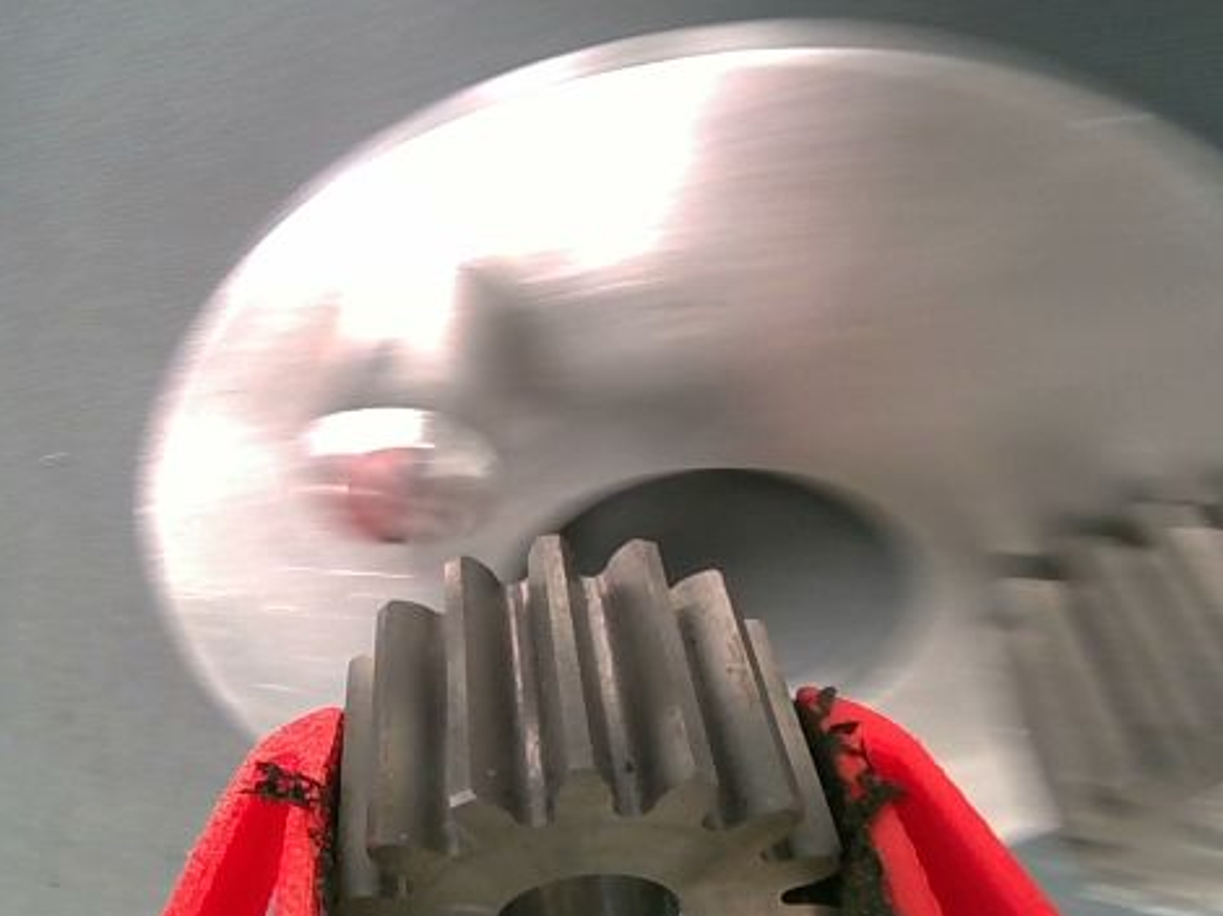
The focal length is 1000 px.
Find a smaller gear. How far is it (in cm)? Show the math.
Location: (584, 823)
Endpoints: (342, 781), (820, 791)
Size in the image = √((820 - 342)² + (791 - 781)²) = 478 px
True size ≈ 3.9 cm
Depth = focal length × true size / size in the image = 1000 × 3.9 / 478 = 8.2 cm
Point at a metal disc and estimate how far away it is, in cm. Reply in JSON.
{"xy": [912, 279], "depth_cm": 10.1}
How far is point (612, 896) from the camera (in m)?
0.09
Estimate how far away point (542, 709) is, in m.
0.08
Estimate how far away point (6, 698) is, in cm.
16.0
